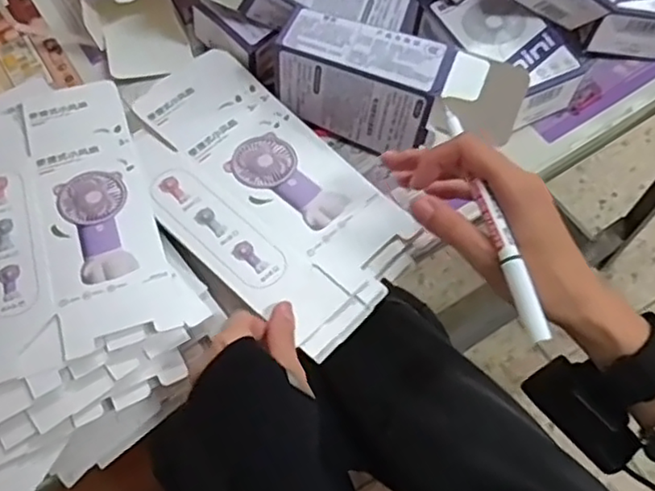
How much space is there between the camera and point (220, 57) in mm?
571

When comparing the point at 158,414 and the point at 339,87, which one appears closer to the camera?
the point at 158,414

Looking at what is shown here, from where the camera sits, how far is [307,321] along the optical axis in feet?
1.424

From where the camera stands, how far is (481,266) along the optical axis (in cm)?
37.5

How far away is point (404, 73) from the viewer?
1.610 feet

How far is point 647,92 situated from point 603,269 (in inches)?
28.43

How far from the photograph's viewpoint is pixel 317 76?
509 mm

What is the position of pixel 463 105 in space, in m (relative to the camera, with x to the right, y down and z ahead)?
(0.102, -0.105, 0.485)

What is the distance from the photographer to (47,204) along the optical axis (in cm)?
47.1

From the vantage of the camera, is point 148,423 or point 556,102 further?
point 556,102

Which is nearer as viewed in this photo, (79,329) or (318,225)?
(79,329)

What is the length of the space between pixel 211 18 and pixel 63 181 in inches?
7.93

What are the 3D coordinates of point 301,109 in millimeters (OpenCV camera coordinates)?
(-22, -116, 548)

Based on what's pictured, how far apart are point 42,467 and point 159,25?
41.0cm

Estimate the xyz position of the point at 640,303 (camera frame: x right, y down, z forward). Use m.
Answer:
(0.590, 0.110, 1.239)

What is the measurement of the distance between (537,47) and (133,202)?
35.0 centimetres

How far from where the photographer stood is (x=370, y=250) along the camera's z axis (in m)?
0.458

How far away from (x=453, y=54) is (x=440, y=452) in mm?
324

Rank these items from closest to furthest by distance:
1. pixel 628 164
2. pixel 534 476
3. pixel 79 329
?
pixel 79 329 → pixel 534 476 → pixel 628 164

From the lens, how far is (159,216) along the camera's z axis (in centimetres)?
47.2

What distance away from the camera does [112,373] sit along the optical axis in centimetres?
41.1

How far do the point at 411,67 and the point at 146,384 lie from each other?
301 millimetres

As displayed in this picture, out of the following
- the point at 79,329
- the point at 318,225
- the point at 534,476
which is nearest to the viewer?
the point at 79,329
